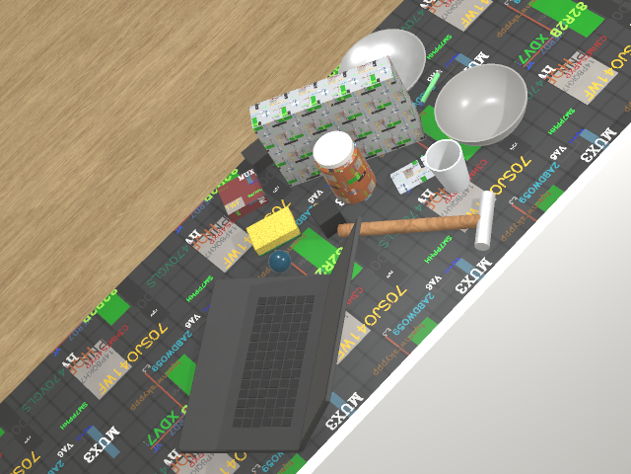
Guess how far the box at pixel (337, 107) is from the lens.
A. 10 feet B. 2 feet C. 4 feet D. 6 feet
A
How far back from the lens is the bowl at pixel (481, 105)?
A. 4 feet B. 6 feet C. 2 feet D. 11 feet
D
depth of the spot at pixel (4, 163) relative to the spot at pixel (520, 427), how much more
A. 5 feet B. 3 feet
A
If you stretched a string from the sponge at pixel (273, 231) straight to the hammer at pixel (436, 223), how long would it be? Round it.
1 foot
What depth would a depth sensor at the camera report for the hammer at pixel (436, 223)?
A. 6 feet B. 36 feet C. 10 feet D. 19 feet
C
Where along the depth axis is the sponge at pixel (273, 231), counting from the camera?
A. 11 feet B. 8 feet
A
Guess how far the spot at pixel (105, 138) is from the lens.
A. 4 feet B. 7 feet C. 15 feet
C
